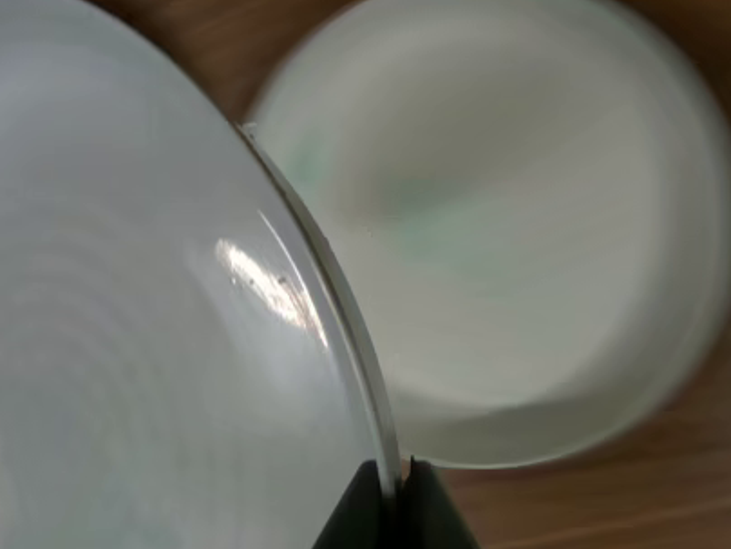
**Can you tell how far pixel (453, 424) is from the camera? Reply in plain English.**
0.248 metres from the camera.

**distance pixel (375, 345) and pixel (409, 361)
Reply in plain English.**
Roughly 0.016 metres.

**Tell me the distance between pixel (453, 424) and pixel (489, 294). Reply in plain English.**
About 0.058 metres.

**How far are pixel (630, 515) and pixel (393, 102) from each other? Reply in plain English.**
Best guess: 0.199 metres.

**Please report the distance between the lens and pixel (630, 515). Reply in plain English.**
I'd say 0.242 metres.

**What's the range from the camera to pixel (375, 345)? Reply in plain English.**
I'd say 0.251 metres.

